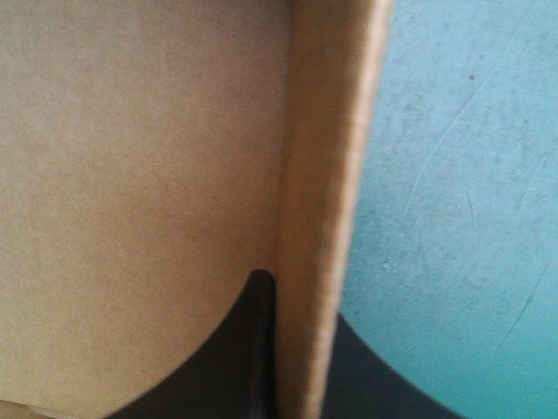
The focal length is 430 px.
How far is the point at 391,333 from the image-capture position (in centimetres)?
19.8

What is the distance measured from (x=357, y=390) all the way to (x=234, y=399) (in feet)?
0.062

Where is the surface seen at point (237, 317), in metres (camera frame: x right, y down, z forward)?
(-0.009, 0.027, 0.092)

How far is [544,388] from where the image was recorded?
0.200 meters

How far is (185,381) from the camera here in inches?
2.72

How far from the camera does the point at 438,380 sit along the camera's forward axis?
20.2cm

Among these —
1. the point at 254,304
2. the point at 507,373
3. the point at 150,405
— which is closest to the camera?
the point at 150,405

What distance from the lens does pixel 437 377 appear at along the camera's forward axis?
202 millimetres

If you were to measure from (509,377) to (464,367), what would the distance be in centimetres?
2.2

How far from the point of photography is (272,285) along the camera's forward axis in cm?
10.7

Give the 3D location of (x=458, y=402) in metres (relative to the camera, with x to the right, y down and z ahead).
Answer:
(0.084, 0.100, 0.203)

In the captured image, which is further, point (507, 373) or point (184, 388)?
point (507, 373)

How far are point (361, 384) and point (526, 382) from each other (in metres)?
0.176

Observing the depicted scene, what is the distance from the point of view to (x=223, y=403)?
2.44 inches

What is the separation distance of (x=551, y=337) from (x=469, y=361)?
0.038m

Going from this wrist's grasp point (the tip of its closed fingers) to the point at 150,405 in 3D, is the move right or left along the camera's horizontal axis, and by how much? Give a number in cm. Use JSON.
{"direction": "left", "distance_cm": 1.9}

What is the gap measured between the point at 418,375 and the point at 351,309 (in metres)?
0.046

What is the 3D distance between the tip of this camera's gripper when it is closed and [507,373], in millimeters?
140

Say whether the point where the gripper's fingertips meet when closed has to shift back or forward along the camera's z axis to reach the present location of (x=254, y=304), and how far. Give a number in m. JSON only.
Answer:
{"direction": "back", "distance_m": 0.025}

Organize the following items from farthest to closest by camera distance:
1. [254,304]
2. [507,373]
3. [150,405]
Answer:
1. [507,373]
2. [254,304]
3. [150,405]

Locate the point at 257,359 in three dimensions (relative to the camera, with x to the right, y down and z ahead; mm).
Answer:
(-4, 30, 77)

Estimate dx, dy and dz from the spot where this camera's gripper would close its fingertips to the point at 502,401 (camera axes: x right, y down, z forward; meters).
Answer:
(0.103, 0.066, 0.080)

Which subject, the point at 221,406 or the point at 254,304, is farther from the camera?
the point at 254,304

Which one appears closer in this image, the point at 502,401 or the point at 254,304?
the point at 254,304

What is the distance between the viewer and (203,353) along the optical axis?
0.079 metres

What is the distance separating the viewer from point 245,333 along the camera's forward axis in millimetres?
86
